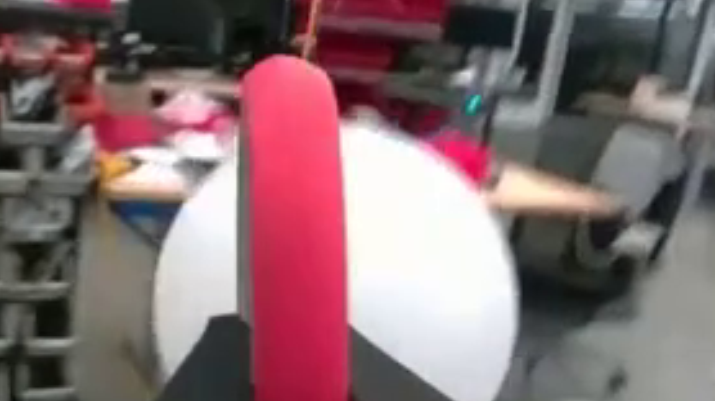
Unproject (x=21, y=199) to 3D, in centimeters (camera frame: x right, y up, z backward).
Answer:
(-86.5, 0.4, -202.5)

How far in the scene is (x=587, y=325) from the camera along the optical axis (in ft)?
10.584

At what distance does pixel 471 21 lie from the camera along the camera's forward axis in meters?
4.948

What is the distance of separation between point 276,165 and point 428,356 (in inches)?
13.44

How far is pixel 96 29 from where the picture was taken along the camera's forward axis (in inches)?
80.98

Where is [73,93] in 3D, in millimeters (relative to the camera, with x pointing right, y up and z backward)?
(-747, 282, -2090)

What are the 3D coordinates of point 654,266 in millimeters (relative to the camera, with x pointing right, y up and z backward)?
(1076, -247, -3355)

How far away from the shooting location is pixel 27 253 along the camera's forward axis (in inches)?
82.74

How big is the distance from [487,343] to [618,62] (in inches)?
230.44

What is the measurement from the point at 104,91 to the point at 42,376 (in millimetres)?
934

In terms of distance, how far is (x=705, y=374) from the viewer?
12.285ft

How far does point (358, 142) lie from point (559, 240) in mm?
3159

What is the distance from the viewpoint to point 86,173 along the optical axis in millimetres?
2074

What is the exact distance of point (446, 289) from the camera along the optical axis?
42.2cm

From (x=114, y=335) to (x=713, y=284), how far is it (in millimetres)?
3722

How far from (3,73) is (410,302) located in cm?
183.3

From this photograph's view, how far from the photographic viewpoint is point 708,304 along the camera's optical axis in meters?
4.777

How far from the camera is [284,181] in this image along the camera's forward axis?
3.25 inches
